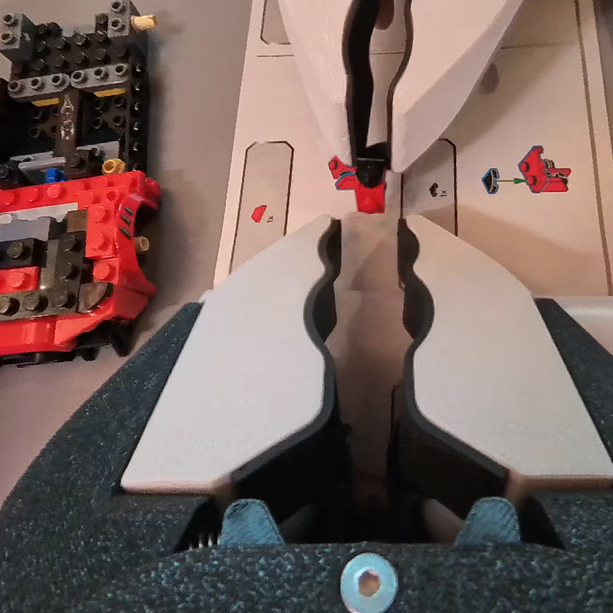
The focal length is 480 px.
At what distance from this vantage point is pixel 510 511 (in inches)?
2.34

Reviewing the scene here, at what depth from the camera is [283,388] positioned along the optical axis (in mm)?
80

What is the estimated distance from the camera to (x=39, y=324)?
0.474ft

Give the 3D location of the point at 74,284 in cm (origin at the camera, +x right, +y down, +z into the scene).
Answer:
(-6.2, -0.7, 14.2)

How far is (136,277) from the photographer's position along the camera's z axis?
0.149 meters

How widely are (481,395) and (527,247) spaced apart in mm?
81

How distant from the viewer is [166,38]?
0.187 meters

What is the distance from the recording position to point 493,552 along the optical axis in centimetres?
5.3

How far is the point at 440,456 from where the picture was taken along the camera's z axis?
0.070m

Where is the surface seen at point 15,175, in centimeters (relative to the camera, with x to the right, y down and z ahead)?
(-9.3, -4.4, 16.6)

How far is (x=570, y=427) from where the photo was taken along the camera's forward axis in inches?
2.66

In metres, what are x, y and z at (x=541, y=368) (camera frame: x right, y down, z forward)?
(0.040, 0.010, 0.076)

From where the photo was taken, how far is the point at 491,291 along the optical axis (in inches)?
3.65
